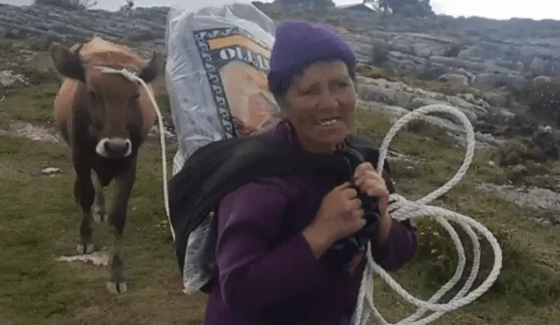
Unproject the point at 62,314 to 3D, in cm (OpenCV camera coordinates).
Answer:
(-177, 123, 562)

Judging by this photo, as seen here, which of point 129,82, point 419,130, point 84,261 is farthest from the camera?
point 419,130

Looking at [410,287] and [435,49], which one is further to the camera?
[435,49]

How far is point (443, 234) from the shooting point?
684 cm

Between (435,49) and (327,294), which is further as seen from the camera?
(435,49)

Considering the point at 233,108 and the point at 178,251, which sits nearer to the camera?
the point at 178,251

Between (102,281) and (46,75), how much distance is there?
13.4 m

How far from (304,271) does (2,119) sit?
12470 millimetres

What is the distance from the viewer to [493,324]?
5773mm

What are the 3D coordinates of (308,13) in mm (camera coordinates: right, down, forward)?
(2592, -13556, 62875)

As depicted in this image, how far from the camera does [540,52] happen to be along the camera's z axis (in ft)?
183

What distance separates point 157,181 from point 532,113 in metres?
16.2

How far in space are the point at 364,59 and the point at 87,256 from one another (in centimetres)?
3415

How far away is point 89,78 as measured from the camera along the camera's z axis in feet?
18.4

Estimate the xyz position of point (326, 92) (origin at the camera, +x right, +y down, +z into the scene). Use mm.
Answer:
(141, -211, 2084)

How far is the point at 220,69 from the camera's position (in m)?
3.30

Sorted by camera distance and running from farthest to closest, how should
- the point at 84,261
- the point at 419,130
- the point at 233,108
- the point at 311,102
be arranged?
1. the point at 419,130
2. the point at 84,261
3. the point at 233,108
4. the point at 311,102

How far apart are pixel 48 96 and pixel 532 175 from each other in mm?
10539

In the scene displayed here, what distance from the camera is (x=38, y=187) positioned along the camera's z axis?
9008 millimetres

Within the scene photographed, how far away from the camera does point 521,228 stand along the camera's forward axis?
351 inches

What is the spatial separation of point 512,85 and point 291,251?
32.0 m

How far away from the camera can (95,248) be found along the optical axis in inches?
273

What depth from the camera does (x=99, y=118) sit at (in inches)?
219
